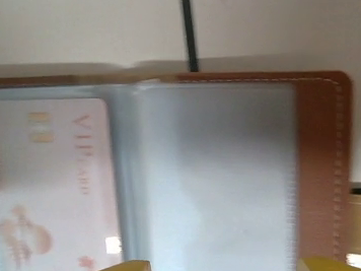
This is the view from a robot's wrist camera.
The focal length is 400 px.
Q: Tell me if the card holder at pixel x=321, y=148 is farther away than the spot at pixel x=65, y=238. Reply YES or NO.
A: NO
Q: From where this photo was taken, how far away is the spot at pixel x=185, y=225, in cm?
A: 14.8cm
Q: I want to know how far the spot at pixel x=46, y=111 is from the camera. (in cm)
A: 15.1cm
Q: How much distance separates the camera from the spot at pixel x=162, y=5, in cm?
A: 14.1cm
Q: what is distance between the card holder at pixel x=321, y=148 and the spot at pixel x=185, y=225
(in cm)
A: 5.7cm
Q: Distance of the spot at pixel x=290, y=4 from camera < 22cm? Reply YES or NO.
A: YES
